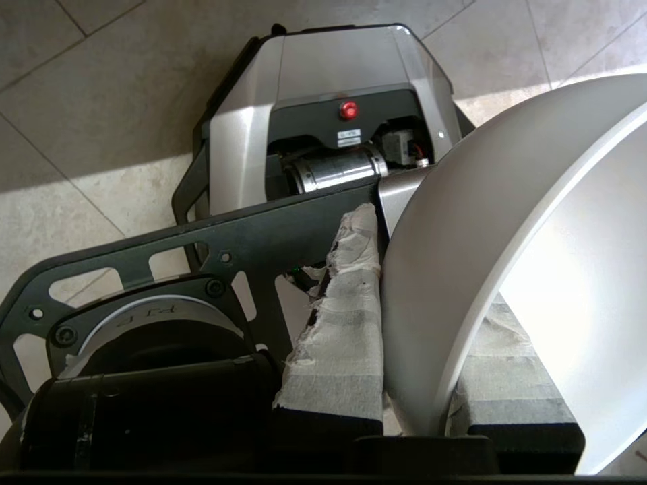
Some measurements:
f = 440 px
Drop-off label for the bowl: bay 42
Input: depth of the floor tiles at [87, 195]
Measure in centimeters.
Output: 82.7 centimetres
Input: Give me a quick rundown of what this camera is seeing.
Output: The view looks down past dark robot hardware and two fingers wrapped in worn, light grey tape, with a big pale bowl-like object between them. Behind that is a silver and black machine with a small red button, standing on a light tiled floor. Part of the floor is in shadow and part is brightly lit.
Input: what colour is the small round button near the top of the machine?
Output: Red
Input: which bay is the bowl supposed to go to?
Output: The bowl goes to bay 42.
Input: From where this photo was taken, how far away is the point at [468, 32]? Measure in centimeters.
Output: 100.6 centimetres
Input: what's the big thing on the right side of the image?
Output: It's a large, smooth, pale bowl-shaped object.
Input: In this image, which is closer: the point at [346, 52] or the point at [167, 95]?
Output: The point at [346, 52]
